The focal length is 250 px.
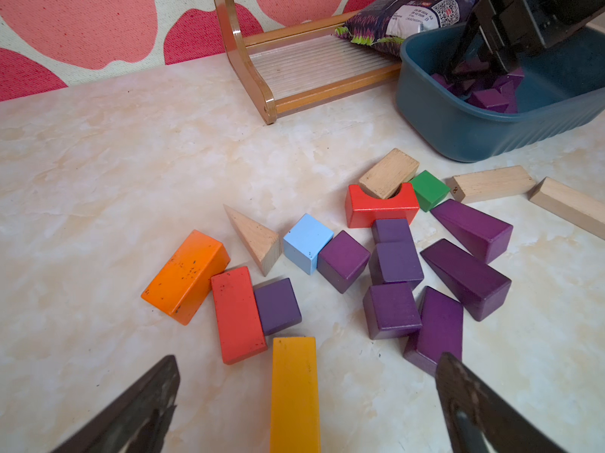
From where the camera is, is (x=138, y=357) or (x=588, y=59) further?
(x=588, y=59)

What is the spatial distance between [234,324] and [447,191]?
21.9cm

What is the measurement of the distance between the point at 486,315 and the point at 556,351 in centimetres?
4.8

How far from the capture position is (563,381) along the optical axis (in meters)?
0.175

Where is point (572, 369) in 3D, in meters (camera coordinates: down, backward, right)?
(0.093, -0.178, 0.188)

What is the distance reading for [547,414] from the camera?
0.165 meters

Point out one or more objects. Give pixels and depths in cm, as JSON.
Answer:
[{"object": "yellow block", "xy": [295, 392], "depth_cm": 16.0}, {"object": "teal storage bin", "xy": [496, 133], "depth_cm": 23.7}]

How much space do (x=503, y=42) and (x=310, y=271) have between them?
240 mm

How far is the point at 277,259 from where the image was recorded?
0.224 m

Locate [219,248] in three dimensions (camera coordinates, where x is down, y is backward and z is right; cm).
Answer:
(1.6, -20.0, -6.5)

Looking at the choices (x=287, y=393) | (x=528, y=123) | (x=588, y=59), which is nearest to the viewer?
(x=287, y=393)

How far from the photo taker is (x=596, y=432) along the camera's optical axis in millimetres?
160

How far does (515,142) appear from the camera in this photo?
0.261m

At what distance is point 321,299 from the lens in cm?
20.6

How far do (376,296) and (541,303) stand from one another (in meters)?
0.141

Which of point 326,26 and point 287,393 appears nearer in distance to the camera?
point 287,393

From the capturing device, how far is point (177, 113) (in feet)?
1.099

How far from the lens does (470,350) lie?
7.35 inches
